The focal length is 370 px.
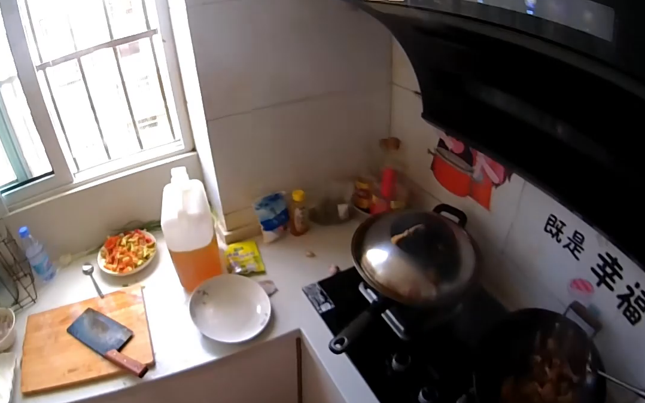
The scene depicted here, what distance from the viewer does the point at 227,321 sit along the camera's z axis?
0.823m

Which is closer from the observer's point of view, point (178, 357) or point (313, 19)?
point (178, 357)

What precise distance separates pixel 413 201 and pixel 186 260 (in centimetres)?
74.4

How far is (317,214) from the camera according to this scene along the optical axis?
3.787 feet

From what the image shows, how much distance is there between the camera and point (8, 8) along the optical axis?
626 millimetres

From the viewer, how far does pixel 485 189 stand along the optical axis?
3.078ft

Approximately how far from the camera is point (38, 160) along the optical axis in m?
0.936

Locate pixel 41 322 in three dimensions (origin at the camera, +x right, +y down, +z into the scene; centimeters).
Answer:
(-78.9, 34.9, 78.5)

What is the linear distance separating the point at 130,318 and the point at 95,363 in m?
0.161

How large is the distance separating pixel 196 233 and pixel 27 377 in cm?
60.7

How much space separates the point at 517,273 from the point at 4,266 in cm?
147.9

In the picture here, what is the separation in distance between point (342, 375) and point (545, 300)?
0.546 metres

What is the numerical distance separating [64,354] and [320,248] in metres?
0.784

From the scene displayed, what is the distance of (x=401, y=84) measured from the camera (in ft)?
3.580

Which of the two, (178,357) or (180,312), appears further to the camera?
(180,312)

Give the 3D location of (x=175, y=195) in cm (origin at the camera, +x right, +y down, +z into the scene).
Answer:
(-35.3, -1.6, 84.0)

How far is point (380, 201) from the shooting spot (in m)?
1.119

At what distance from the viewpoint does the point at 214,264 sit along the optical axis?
3.152 feet

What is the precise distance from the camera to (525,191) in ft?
2.709

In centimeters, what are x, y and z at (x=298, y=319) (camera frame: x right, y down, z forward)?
(-5.3, 29.0, 87.3)
